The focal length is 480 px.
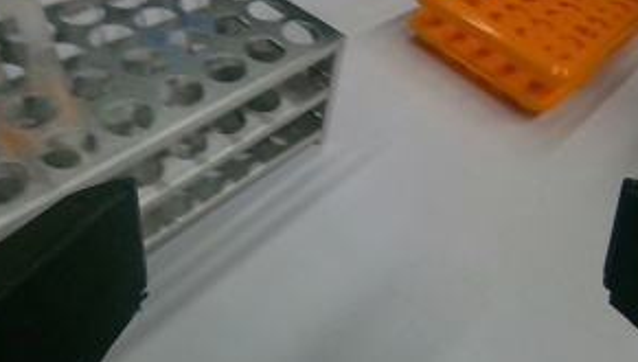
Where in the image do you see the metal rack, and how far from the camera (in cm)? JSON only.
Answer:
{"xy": [141, 106], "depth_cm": 18.3}

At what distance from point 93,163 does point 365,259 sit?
133 millimetres

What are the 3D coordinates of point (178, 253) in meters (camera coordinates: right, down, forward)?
(-0.066, 0.034, 0.227)

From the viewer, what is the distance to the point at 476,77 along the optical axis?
1.144 feet

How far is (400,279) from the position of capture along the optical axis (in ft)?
0.770

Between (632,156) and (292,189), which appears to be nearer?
(292,189)

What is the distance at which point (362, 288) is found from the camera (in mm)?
229

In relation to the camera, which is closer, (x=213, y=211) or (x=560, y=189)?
(x=213, y=211)

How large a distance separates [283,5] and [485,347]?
0.192 m

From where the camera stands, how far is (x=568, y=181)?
296 millimetres

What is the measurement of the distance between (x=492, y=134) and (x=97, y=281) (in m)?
0.285

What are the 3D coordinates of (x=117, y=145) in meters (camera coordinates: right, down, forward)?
(-0.071, -0.012, 0.169)

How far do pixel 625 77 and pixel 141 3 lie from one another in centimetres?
37.1

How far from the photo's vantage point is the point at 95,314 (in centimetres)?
7.3

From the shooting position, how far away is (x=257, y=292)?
0.221 meters

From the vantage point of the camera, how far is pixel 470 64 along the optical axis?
0.332 meters

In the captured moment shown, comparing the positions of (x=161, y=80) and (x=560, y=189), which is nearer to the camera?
(x=161, y=80)

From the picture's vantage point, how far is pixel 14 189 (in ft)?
0.511
